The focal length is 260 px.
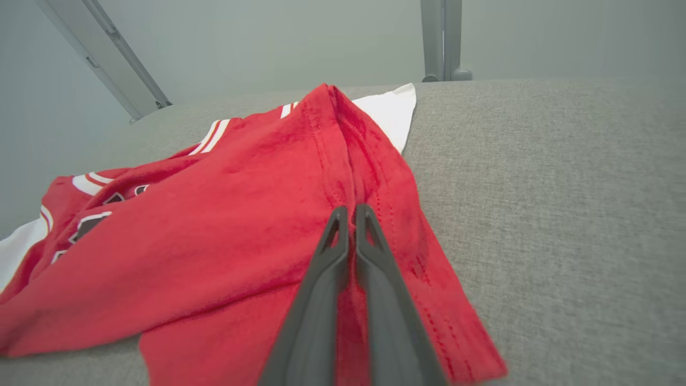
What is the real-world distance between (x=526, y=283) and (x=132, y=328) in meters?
0.188

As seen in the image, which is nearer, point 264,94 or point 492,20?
point 264,94

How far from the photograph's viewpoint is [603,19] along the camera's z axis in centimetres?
39.0

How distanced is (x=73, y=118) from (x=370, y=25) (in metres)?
0.934

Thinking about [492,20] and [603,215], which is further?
[492,20]

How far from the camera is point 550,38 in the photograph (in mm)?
440

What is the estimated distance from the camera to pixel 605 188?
13.0cm

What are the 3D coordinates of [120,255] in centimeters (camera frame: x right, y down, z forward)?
(-12.0, 3.4, 14.0)

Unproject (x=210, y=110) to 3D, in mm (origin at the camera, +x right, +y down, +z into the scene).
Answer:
(-191, -118, 381)

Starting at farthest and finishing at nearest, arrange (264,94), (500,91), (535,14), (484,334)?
1. (535,14)
2. (264,94)
3. (500,91)
4. (484,334)

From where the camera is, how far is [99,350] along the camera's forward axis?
0.476 ft

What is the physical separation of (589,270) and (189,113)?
1.549ft

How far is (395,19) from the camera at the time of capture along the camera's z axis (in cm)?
51.4

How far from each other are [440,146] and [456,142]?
1.1cm

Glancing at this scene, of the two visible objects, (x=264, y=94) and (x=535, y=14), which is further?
(x=535, y=14)

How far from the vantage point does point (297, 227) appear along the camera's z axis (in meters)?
0.129

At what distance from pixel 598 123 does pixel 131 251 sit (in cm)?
29.5

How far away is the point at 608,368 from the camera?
0.084 meters

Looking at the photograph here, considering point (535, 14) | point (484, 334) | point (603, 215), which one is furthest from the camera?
point (535, 14)

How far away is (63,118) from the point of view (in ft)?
2.503

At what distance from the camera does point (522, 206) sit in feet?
0.443

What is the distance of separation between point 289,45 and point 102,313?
2.161 feet

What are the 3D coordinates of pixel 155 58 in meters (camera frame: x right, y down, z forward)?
(-0.625, -0.450, 0.866)
